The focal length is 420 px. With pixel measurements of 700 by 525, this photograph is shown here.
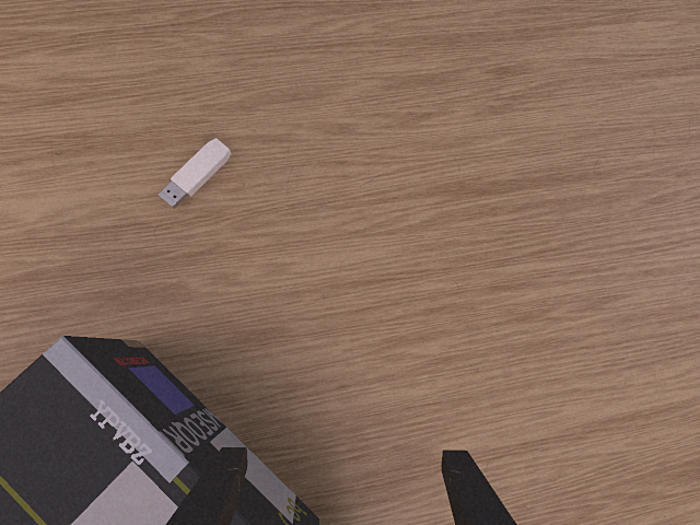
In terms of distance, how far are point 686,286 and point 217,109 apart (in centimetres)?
34.1

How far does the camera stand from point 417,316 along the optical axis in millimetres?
267

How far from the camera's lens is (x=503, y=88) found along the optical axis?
30.8cm

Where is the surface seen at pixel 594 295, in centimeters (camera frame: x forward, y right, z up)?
(28.1, 16.3, -2.2)

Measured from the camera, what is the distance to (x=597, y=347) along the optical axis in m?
0.273

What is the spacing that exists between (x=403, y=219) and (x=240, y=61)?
0.157 metres

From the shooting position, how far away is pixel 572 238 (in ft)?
0.944

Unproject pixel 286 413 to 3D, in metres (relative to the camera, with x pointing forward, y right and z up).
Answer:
(0.249, -0.037, -0.089)

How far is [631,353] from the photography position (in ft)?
0.901

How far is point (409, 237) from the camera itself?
0.278 m

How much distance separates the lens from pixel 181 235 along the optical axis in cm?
26.5

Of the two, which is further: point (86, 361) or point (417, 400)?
point (417, 400)

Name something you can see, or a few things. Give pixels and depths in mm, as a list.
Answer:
- USB stick (196, 172): 265 mm

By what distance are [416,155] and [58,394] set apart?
0.237 metres

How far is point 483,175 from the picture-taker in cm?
29.2

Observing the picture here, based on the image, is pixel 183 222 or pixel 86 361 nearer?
pixel 86 361

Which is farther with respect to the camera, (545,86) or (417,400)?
(545,86)
